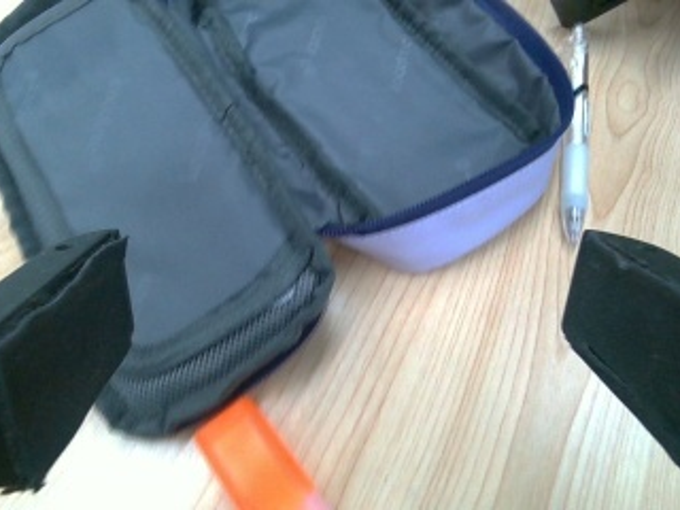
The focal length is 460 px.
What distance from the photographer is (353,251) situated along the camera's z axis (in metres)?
0.206

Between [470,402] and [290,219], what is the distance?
0.099 m

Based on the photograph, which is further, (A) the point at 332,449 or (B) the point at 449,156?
(B) the point at 449,156

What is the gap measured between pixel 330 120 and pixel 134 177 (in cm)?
9.7

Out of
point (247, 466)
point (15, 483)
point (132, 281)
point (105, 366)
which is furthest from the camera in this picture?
point (132, 281)

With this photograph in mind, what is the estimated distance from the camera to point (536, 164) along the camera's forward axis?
18.9 cm

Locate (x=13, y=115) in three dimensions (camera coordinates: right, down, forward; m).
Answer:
(-0.148, -0.063, 0.202)

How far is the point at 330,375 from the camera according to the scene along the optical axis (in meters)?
0.181

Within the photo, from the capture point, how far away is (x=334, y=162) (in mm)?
217

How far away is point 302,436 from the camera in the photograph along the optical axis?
171mm

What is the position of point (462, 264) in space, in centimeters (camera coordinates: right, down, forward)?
(5.4, 0.4, 20.7)

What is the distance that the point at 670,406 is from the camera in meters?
0.071

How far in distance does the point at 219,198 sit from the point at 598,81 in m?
0.222

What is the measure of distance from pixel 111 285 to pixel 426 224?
0.410 ft

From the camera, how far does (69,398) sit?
0.223ft

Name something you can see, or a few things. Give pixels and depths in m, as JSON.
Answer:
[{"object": "orange highlighter", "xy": [256, 468], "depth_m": 0.152}, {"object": "case", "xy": [188, 137], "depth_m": 0.190}]

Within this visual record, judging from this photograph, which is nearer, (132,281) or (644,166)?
(132,281)

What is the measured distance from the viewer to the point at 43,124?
0.651 feet
